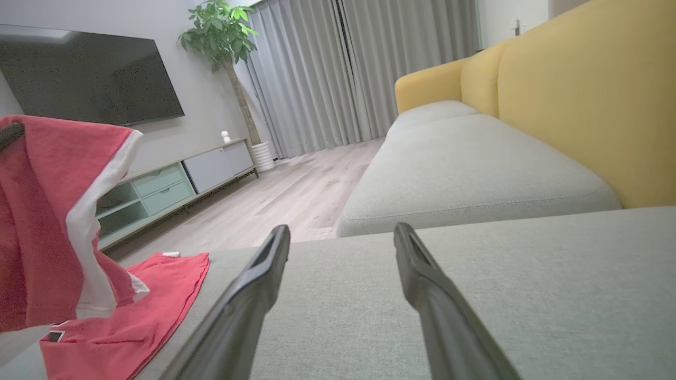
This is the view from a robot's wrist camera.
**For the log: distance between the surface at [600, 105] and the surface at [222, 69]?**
around 3.66 m

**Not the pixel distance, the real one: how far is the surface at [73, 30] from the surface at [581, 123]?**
around 3.01 m

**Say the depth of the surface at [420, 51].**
around 3.02 m

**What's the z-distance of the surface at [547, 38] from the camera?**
around 0.72 m

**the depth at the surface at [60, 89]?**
around 1.65 m

